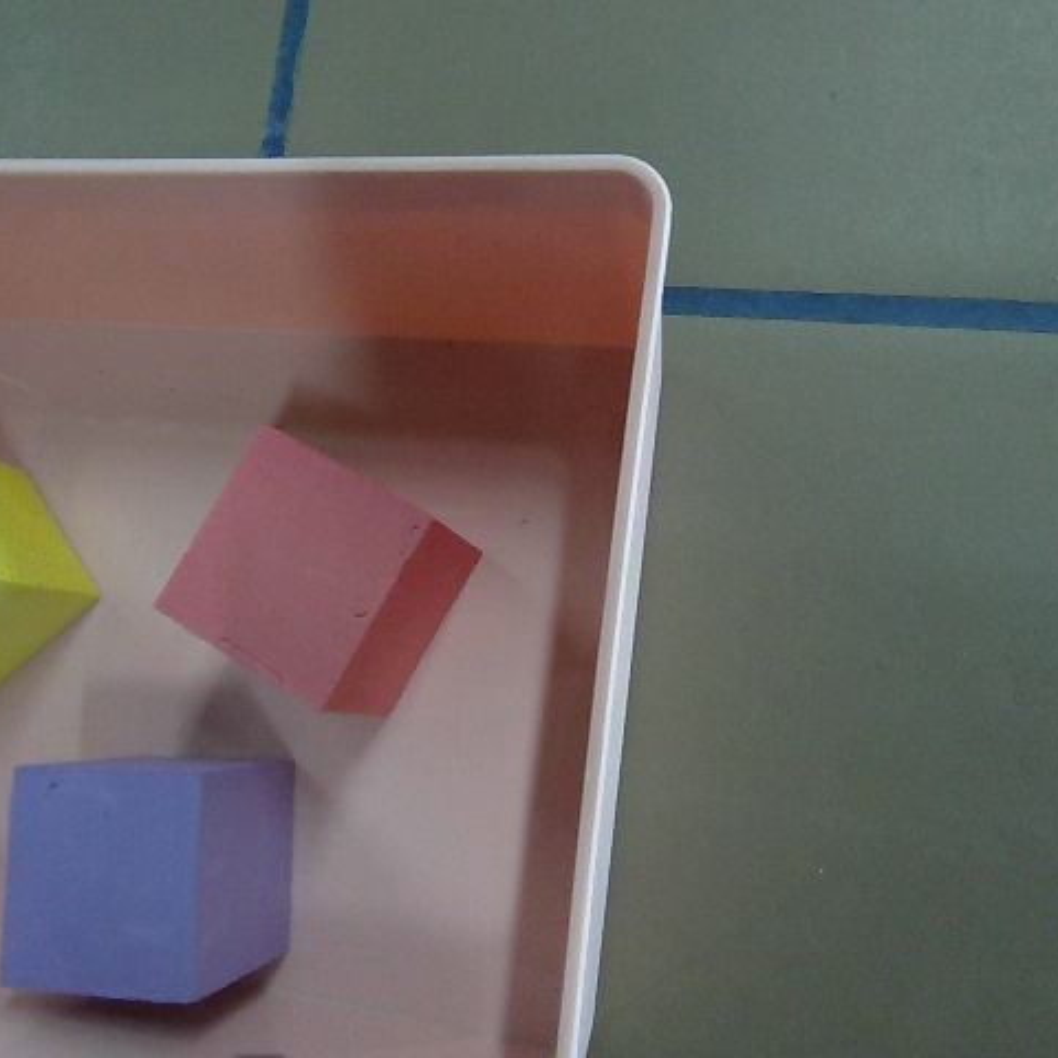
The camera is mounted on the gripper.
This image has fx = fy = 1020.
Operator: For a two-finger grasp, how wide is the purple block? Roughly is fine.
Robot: About 82 millimetres, judging by the image.
